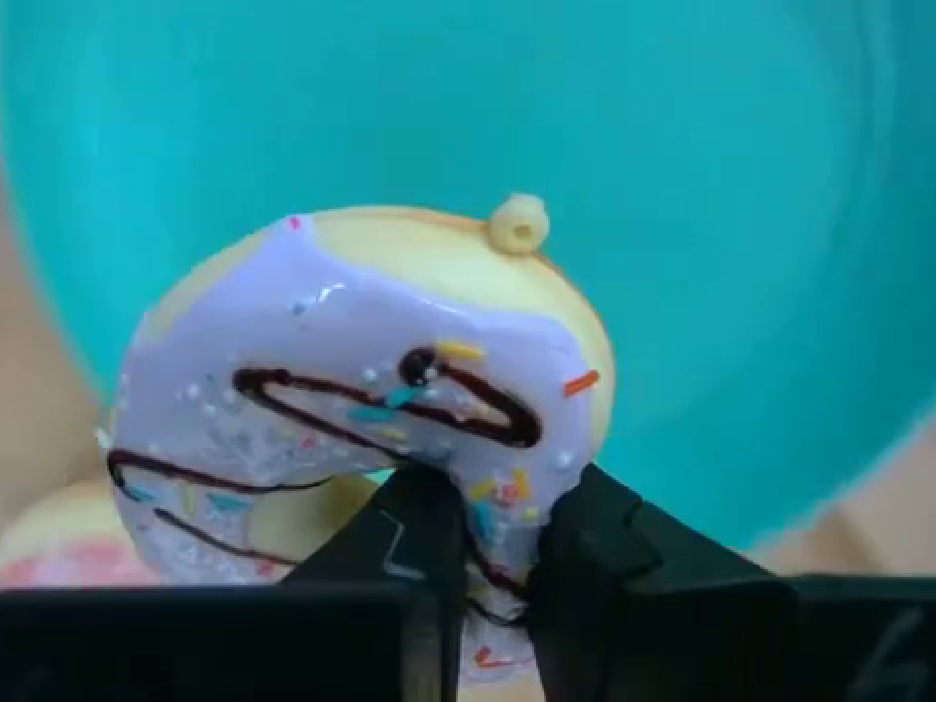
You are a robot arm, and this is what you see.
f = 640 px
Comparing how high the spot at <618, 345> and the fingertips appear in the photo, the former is higher.
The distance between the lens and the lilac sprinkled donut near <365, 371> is 3 inches.
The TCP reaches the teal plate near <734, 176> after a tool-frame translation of 2 inches to the right, 2 inches up and 2 inches forward.
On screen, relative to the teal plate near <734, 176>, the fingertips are lower.
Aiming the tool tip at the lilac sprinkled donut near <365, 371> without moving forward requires 1 inch to the left and 1 inch up.
